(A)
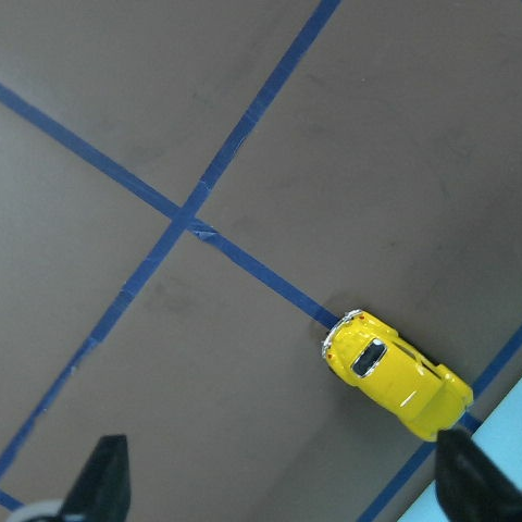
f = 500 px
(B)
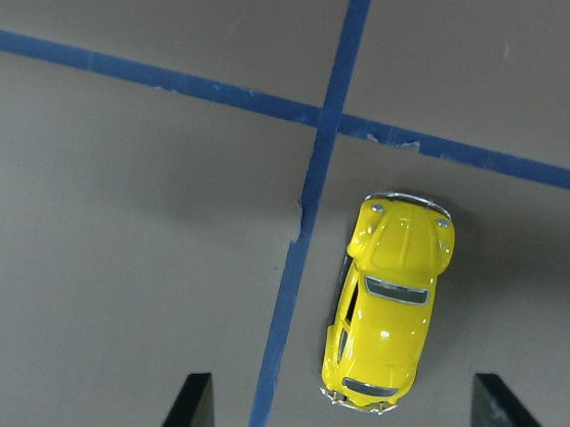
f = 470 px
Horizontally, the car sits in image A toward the right.
